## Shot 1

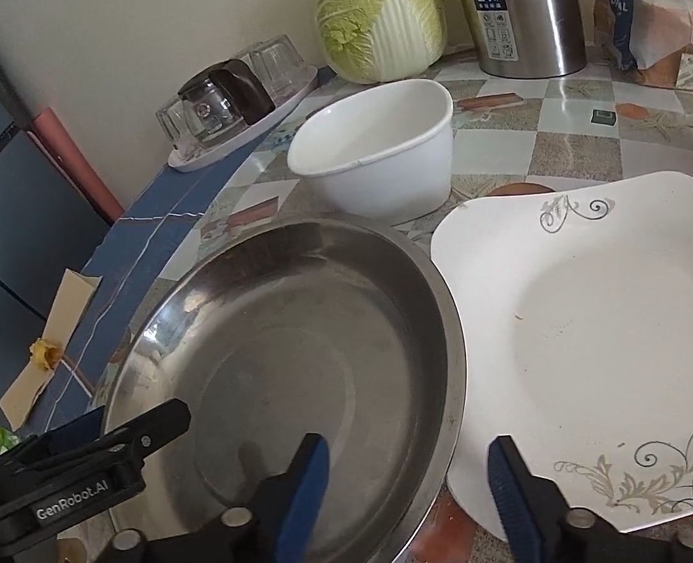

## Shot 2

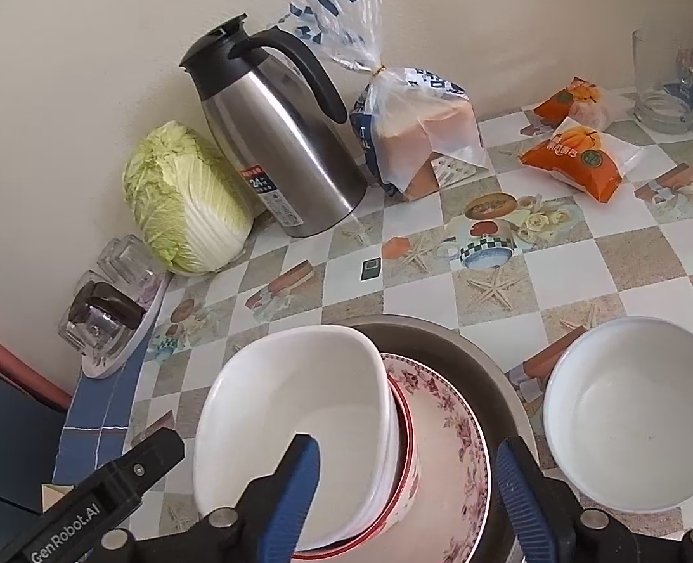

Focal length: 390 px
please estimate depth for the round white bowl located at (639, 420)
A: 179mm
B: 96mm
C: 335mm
A
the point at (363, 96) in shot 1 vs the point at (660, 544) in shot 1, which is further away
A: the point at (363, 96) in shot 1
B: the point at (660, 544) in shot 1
A
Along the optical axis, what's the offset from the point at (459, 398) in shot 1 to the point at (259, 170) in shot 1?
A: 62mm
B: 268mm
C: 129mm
B
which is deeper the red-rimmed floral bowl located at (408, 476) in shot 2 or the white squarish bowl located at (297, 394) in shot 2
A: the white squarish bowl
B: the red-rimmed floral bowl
A
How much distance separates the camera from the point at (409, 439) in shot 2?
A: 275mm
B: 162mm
B
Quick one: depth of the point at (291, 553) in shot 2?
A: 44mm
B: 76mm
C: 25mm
B
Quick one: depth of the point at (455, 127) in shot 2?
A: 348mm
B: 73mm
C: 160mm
A
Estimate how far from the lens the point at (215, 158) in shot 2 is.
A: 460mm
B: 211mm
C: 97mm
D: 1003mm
A
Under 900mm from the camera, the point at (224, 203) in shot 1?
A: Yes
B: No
A
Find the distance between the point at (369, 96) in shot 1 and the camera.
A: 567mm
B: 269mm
B
